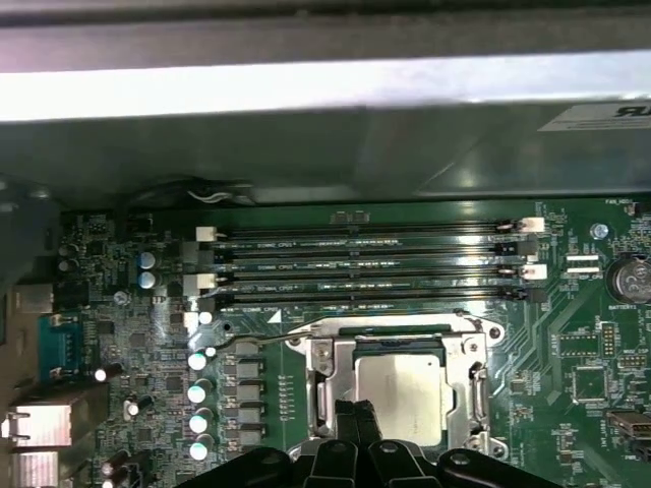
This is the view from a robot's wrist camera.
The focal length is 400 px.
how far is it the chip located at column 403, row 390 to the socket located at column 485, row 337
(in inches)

1.8

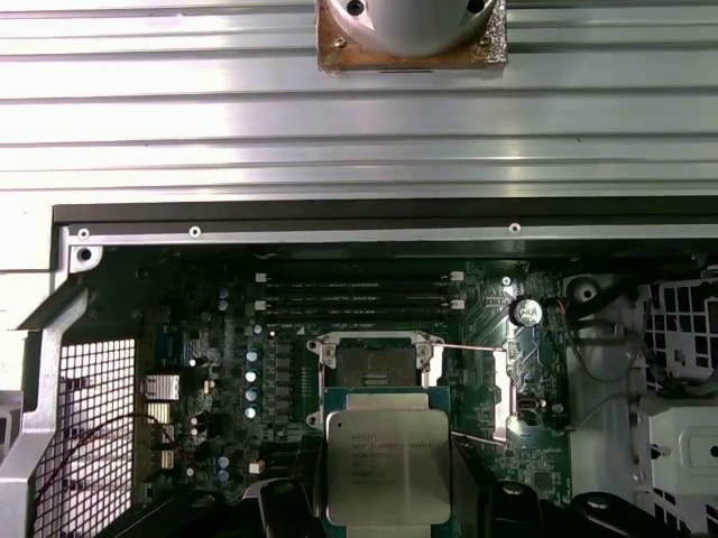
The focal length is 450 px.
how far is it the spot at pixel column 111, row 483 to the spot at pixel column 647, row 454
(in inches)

12.6

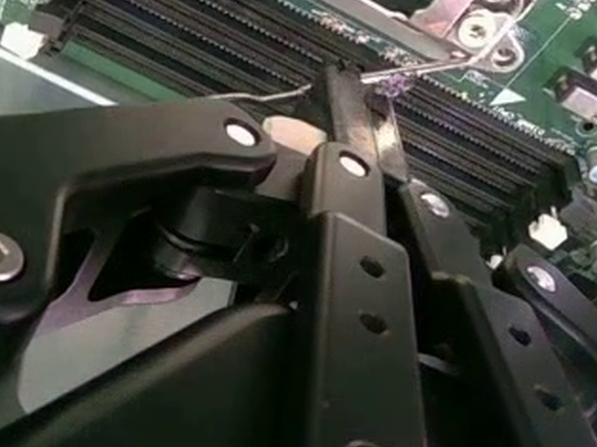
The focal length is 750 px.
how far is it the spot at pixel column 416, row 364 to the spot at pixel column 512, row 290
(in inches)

1.6

